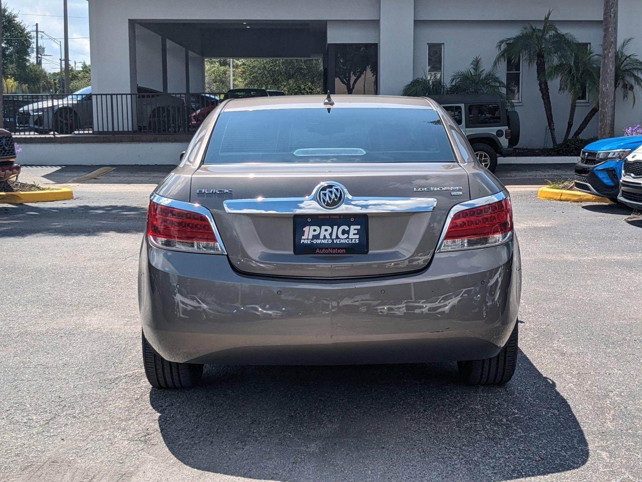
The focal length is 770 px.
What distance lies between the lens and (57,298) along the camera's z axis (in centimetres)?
619

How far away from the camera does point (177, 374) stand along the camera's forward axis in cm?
396

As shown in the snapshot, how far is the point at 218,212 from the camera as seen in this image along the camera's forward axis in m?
3.35

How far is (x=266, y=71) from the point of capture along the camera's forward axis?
58.8 meters

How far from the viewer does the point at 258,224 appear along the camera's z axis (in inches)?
132

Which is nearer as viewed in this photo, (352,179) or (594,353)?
(352,179)

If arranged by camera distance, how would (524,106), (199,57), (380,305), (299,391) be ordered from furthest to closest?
(199,57), (524,106), (299,391), (380,305)

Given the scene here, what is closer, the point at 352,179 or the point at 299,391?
the point at 352,179

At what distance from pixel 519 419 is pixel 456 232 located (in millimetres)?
1012

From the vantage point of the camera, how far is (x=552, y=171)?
1891cm

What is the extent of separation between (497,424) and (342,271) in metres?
1.09

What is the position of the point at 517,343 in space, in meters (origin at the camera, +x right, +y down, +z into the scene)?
(1.09, 0.57, 4.23)

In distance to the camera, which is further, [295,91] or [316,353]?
[295,91]

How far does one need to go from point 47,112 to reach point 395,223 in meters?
20.0

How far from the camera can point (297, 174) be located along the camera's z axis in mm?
3426

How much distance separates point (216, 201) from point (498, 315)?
136 cm

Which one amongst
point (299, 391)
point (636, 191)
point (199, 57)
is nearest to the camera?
point (299, 391)

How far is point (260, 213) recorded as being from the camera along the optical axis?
332 cm

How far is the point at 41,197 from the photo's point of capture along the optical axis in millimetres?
13266

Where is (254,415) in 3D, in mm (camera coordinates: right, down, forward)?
(-327, 857, 3764)

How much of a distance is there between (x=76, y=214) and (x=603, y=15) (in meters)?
10.9

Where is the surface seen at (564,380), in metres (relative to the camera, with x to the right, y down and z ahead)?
(1.35, 0.77, 4.23)

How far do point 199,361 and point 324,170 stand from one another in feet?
3.44
